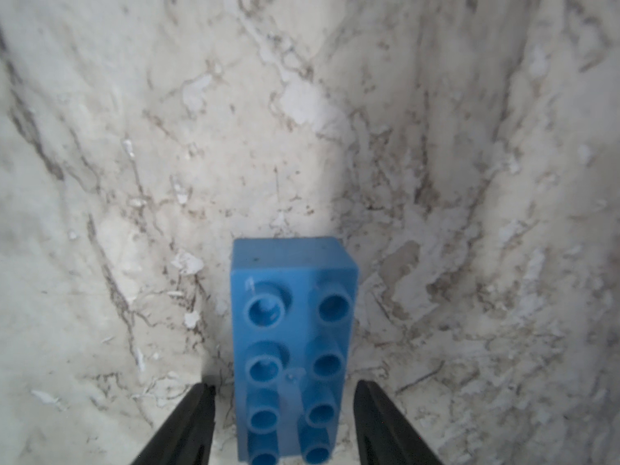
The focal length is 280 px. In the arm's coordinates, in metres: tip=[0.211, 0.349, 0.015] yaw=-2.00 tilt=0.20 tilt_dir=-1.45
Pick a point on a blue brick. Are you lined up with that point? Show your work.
Blue brick: at (292, 324)
Where the gripper would land: (279, 401)
Gap right in the image: about 0.001 m
Gap up in the image: about 0.038 m
Image right, in the arm's axes = (cos(yaw), sin(yaw)) = (cos(-2.00), sin(-2.00)) = (-0.416, -0.909)
Image up, in the arm's axes = (-sin(yaw), cos(yaw)) = (0.909, -0.416)
Move = gap right * image right + gap up * image up = 0.001 * (-0.416, -0.909) + 0.038 * (0.909, -0.416) = (0.034, -0.017) m
New position = tip + move = (0.211, 0.349) + (0.034, -0.017) = (0.245, 0.332) m
Length of the move = sqrt(0.034^2 + (-0.017)^2) = 0.038 m
Lined up (within 0.02 m)? 0.038 >= 0.02, so no
